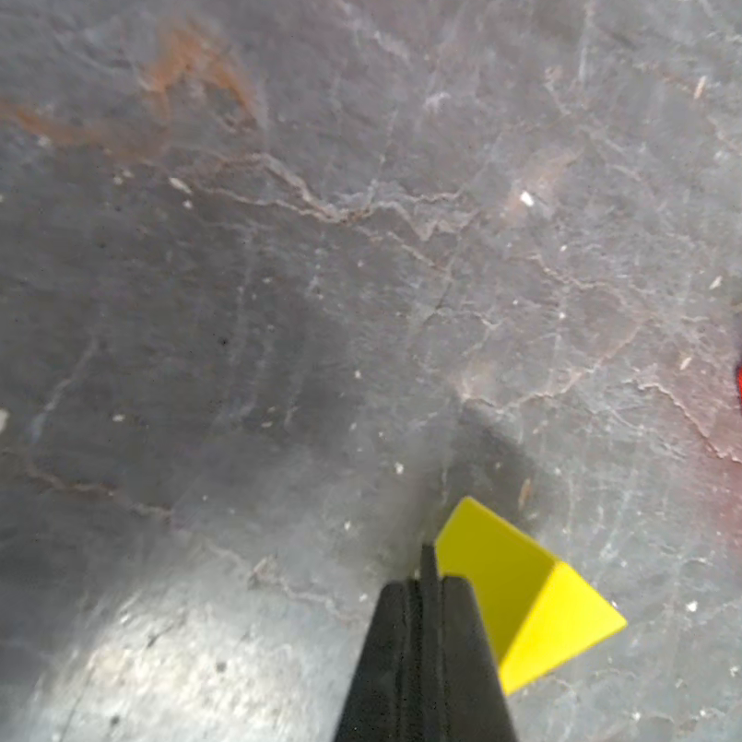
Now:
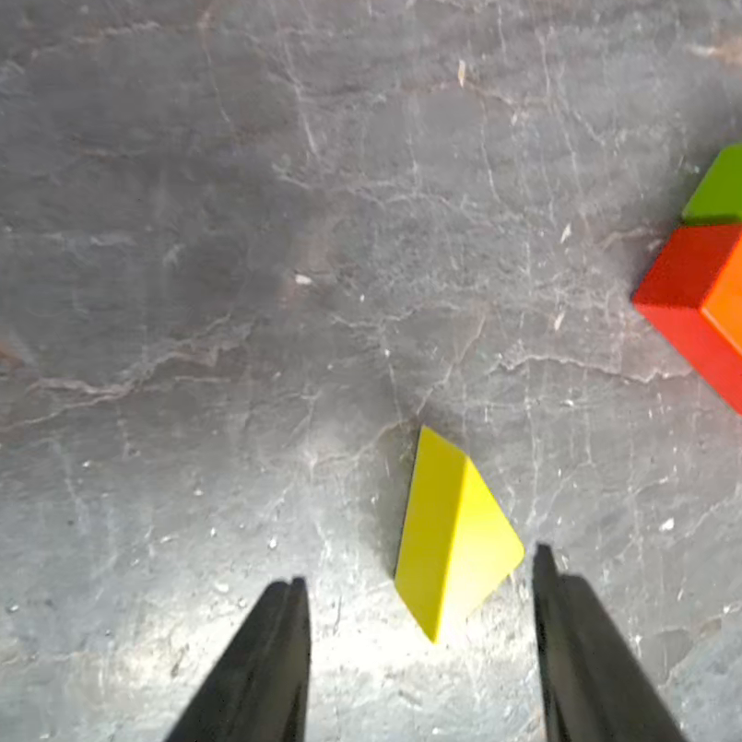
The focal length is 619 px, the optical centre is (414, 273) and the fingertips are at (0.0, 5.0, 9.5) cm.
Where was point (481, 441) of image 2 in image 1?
[597, 449]
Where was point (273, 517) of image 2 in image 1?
[410, 439]
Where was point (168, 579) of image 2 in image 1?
[289, 462]
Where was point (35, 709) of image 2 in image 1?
[83, 564]
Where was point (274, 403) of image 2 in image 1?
[457, 312]
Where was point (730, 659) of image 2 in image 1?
out of view
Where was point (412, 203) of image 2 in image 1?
[629, 180]
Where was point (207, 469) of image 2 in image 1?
[375, 351]
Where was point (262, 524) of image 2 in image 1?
[398, 442]
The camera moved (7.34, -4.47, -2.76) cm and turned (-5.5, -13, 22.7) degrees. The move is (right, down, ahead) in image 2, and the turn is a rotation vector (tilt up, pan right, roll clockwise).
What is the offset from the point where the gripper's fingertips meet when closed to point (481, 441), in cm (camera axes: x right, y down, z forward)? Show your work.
Same point in image 1: (597, 449)
Lens distortion: small
Without the rotation = (597, 449) rotated by (5.5, 13, -22.7) degrees = (805, 283)
Disparity in x = 805 - 481 = 324 px
Pixels from centre = 805 - 414 = 391 px
Depth = (focal length × move right - pixels from centre × move ahead) / disparity = (619 × 7.34 - 391 × (-2.76)) / 324 = (4543.46 - (-1079.16)) / 324 = 5622.62 / 324 = 17.4 cm
Right of the camera ≈ 1.9 cm
Down from the camera ≈ 4.4 cm
Offset = (right, down, depth) - fingertips = (1.9, 4.4, 17.4) - (0.0, 5.0, 9.5) = (1.9, -0.6, 7.9) cm
If I closed now, would that point be between the fingertips? no
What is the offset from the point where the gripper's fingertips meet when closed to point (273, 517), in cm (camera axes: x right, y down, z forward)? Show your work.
Same point in image 1: (410, 439)
Lens distortion: small
Without the rotation = (410, 439) rotated by (5.5, 13, -22.7) degrees = (602, 343)
Disparity in x = 602 - 273 = 329 px
Pixels from centre = 602 - 414 = 188 px
Depth = (focal length × move right - pixels from centre × move ahead) / disparity = (619 × 7.34 - 188 × (-2.76)) / 329 = (4543.46 - (-518.88)) / 329 = 5062.34 / 329 = 15.4 cm
Right of the camera ≈ -3.5 cm
Down from the camera ≈ 5.7 cm
Offset = (right, down, depth) - fingertips = (-3.5, 5.7, 15.4) - (0.0, 5.0, 9.5) = (-3.5, 0.7, 5.9) cm
If I closed now, would that point be between the fingertips? no
